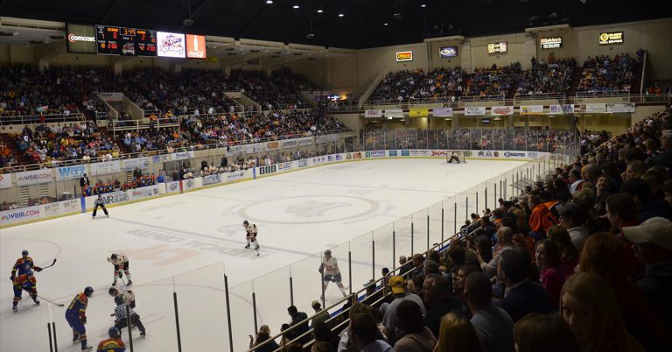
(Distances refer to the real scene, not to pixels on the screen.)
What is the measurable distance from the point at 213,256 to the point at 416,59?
148 ft

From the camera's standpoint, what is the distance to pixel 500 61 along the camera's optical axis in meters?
53.0

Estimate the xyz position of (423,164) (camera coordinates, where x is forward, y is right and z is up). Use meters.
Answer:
(43.41, 7.43, 1.00)

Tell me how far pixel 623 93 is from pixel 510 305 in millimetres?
44491

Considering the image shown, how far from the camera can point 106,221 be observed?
82.7 ft

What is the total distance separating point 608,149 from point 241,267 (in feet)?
39.4

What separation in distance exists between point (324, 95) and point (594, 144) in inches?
1517

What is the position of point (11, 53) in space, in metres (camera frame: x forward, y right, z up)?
(37.59, -23.73, 8.93)

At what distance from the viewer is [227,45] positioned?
44594mm

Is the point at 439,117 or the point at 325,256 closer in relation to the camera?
the point at 325,256

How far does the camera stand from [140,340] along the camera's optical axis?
7.70 metres

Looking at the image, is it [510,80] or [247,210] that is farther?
[510,80]

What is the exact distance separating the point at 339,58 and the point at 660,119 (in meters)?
46.5

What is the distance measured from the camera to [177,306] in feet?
27.7

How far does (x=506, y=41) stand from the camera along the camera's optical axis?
5206cm

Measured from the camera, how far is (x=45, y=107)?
34500 millimetres

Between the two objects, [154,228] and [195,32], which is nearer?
[154,228]

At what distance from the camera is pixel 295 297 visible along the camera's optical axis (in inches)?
414

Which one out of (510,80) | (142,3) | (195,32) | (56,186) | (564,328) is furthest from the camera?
(510,80)

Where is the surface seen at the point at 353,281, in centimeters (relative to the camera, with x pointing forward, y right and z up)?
(1313, 44, -270)

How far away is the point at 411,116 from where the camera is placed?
54625 millimetres

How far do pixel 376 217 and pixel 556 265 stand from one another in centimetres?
1890

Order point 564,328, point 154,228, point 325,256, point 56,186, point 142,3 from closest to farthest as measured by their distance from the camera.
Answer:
point 564,328 → point 325,256 → point 154,228 → point 56,186 → point 142,3
